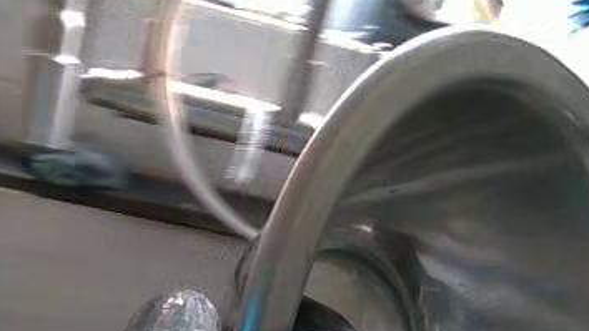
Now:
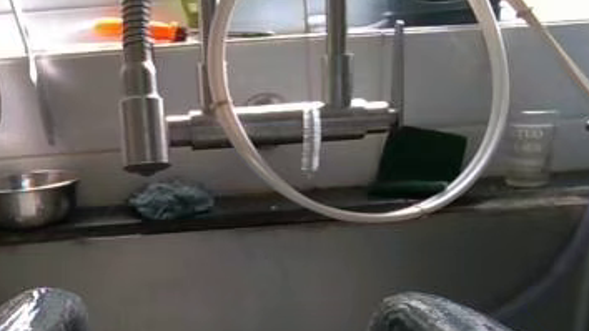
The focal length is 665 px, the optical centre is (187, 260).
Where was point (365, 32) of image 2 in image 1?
[339, 40]
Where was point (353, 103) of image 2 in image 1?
[302, 118]
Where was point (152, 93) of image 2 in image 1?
[64, 54]
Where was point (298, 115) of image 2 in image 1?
[239, 113]
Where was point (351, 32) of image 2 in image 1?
[325, 36]
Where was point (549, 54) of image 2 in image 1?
hidden
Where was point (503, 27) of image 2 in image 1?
hidden
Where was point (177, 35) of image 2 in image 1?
out of view
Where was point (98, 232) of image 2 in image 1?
out of view
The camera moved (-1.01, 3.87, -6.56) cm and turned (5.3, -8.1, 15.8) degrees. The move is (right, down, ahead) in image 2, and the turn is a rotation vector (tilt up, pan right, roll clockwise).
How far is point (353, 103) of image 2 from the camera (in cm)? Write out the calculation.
Same point in image 1: (302, 118)
Lens distortion: small
Without the rotation = (302, 118) rotated by (-5.3, 8.1, -15.8) degrees = (362, 138)
Disparity in y = 138 - 103 = 35 px
Pixels from centre = 138 - 260 = -122 px
Depth = (focal length * move down - pixels from centre * move ahead) / disparity = (665 * 3.87 - (-122) * (-6.56)) / 35 = (2573.55 - 800.32) / 35 = 1773.23 / 35 = 50.7 cm
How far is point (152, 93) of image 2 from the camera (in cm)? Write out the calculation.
Same point in image 1: (64, 54)
Lens distortion: small
Without the rotation = (64, 54) rotated by (-5.3, 8.1, -15.8) degrees = (119, 149)
Disparity in y = 149 - 93 = 56 px
Pixels from centre = 149 - 260 = -111 px
Depth = (focal length * move down - pixels from centre * move ahead) / disparity = (665 * 3.87 - (-111) * (-6.56)) / 56 = (2573.55 - 728.16) / 56 = 1845.39 / 56 = 33.0 cm
